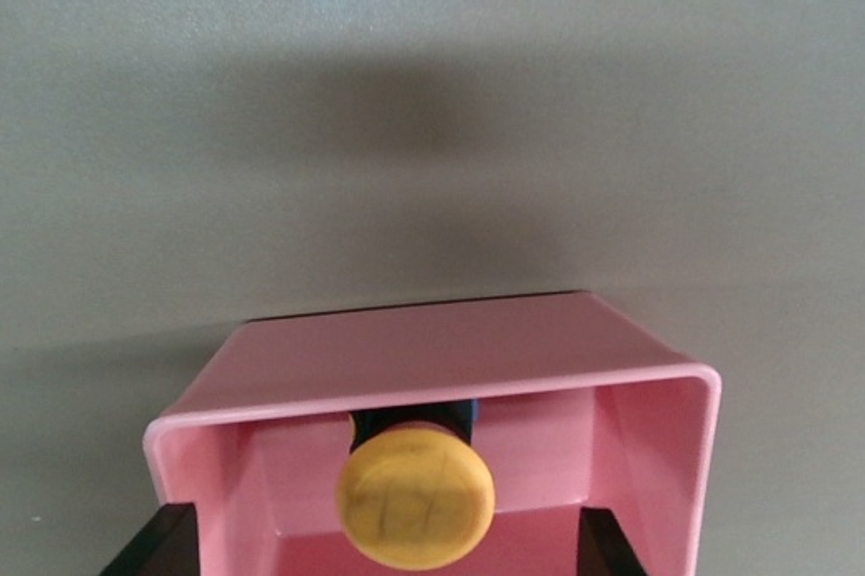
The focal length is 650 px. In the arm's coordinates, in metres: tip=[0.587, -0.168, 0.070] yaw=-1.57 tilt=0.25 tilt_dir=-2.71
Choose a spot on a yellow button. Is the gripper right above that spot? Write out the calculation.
Yellow button: at (416, 493)
Where the gripper would land: (394, 523)
Gap right in the picture ≈ 0.006 m
Gap up in the picture ≈ 0.015 m
Picture right, in the arm's axes = (cos(yaw), sin(yaw)) = (cos(-1.57), sin(-1.57)) = (0.001, -1.000)
Picture up, in the arm's axes = (-sin(yaw), cos(yaw)) = (1.000, 0.001)
Move = gap right · picture right + gap up · picture up = 0.006 · (0.001, -1.000) + 0.015 · (1.000, 0.001) = (0.015, -0.006) m
New position = tip + move = (0.587, -0.168) + (0.015, -0.006) = (0.602, -0.174) m
Length of the move = √(0.015² + (-0.006)²) = 0.016 m
Lined up (within 0.02 m)? 0.016 < 0.02, so yes
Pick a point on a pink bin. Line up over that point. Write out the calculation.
Pink bin: at (596, 414)
Where the gripper would land: (394, 523)
Gap right in the picture ≈ 0.080 m
Gap up in the picture ≈ -0.016 m, after correcting for the viewing angle (in raw pixels, the point is above the landing spot)
Picture right, in the arm's axes = (cos(yaw), sin(yaw)) = (cos(-1.57), sin(-1.57)) = (0.001, -1.000)
Picture up, in the arm's axes = (-sin(yaw), cos(yaw)) = (1.000, 0.001)
Move = gap right · picture right + gap up · picture up = 0.080 · (0.001, -1.000) + (-0.016) · (1.000, 0.001) = (-0.016, -0.080) m
New position = tip + move = (0.587, -0.168) + (-0.016, -0.080) = (0.571, -0.248) m
Length of the move = √((-0.016)² + (-0.080)²) = 0.082 m
Lined up before moving (within 0.02 m)? 0.082 ≥ 0.02, so no
